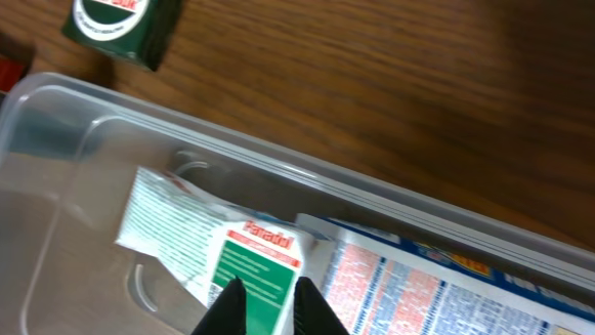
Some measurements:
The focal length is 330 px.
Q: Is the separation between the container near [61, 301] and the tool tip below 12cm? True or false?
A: False.
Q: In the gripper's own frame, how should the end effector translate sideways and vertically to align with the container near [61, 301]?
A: Left: 14.8cm; down: 10.3cm.
